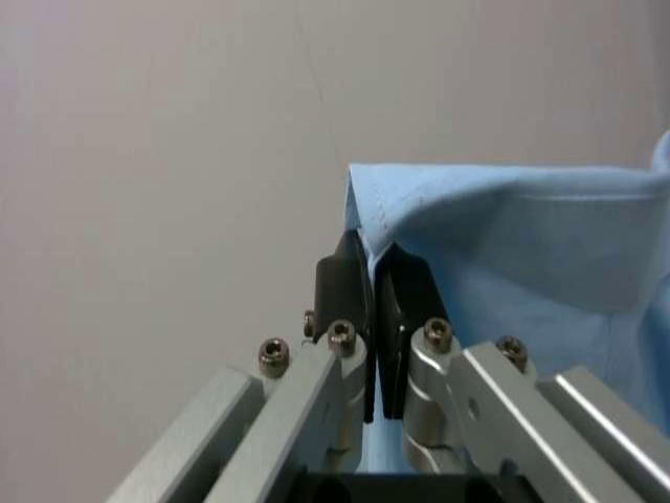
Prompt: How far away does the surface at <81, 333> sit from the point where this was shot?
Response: about 70.9 cm

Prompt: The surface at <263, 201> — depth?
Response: about 71.2 cm

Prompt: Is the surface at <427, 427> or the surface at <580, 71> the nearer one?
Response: the surface at <427, 427>

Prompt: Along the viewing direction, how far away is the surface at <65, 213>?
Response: about 67.3 cm

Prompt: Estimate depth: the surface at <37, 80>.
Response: about 63.5 cm

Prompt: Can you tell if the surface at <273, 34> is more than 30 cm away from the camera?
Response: yes

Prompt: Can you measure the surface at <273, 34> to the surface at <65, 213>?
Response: about 49.4 cm

